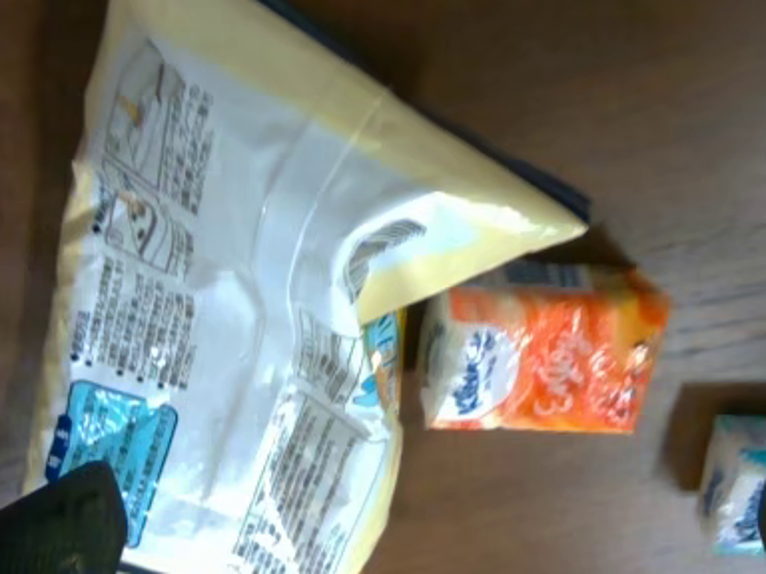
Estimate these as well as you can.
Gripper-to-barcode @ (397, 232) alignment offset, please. The move is 0.4 inches to the left and 0.5 inches up.
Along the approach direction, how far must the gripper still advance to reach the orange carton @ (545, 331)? It's 4.0 inches.
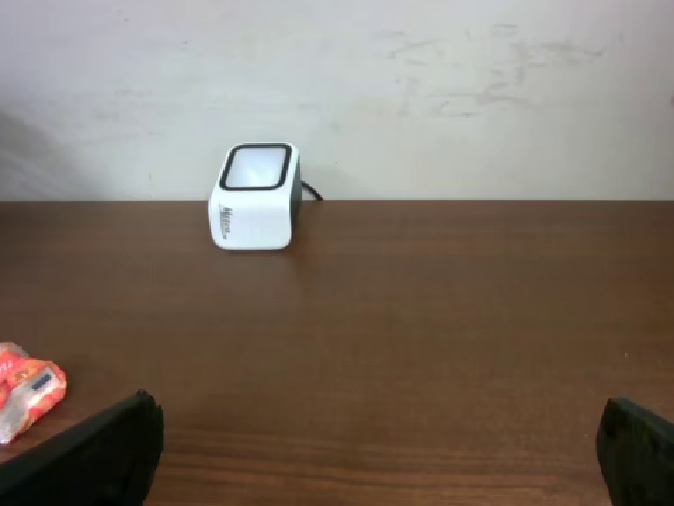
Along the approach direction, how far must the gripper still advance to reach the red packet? It's 6.3 inches.
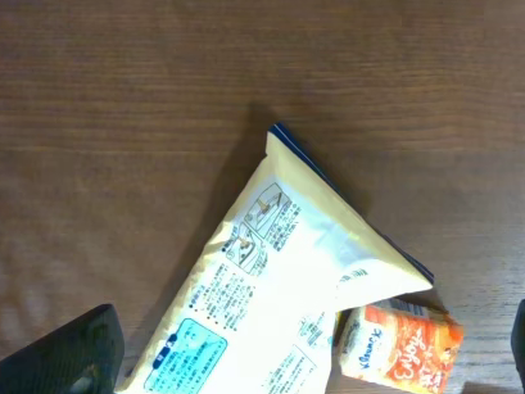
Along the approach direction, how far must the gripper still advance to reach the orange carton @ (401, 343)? It's 5.1 inches.
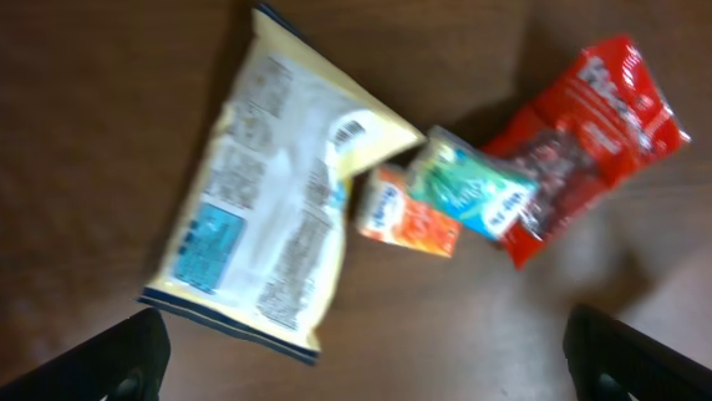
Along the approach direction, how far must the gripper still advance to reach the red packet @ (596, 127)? It's 8.2 inches.
